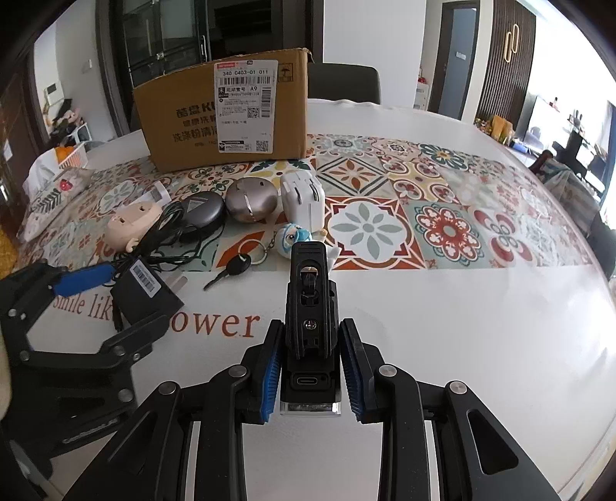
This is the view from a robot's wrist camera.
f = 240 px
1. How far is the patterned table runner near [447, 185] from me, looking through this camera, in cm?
27.7cm
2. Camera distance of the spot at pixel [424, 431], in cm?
4.7cm
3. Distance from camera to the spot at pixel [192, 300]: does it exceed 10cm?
yes
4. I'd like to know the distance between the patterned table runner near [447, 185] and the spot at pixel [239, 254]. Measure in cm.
28.1cm
